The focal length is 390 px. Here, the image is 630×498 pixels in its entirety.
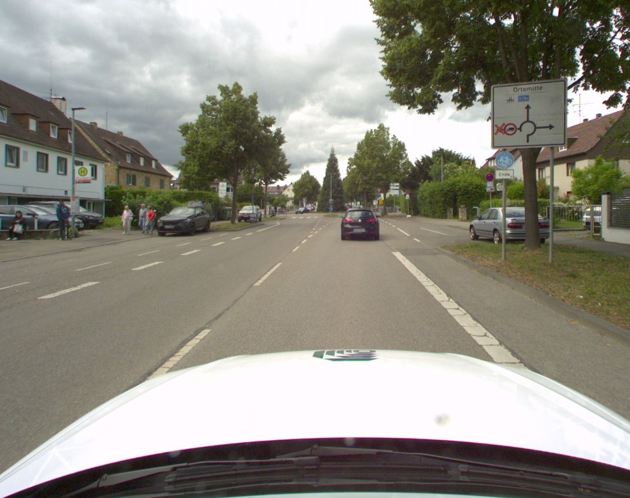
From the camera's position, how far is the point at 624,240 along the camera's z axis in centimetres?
1226

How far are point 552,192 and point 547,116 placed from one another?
111 ft

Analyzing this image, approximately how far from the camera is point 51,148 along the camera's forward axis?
30326 millimetres

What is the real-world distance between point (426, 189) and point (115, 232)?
2678 cm

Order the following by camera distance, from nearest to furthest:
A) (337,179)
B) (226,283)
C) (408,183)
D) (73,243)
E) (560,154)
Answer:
1. (226,283)
2. (73,243)
3. (560,154)
4. (408,183)
5. (337,179)

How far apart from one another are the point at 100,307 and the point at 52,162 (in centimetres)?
3113

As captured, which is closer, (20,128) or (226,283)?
(226,283)

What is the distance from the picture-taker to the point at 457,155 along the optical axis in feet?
144

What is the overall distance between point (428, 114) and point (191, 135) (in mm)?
19738

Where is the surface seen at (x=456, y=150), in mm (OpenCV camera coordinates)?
(17013, -11568, 44073)

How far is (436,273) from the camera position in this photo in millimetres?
8517

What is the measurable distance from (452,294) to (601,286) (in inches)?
92.0

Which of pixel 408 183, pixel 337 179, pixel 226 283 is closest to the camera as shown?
pixel 226 283

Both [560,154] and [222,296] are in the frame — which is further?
[560,154]

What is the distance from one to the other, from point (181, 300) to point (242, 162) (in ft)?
85.4

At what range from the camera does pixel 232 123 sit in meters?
27.9

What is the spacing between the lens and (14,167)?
27.0 meters

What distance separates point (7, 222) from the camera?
18848mm

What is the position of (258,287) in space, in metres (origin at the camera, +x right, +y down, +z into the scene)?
(-1.05, 0.70, 7.65)

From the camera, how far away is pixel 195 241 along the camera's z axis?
18.6 meters

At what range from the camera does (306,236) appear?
65.8 feet

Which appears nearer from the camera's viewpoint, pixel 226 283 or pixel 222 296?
pixel 222 296

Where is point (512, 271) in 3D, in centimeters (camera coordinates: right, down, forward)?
(405, 46, 774)
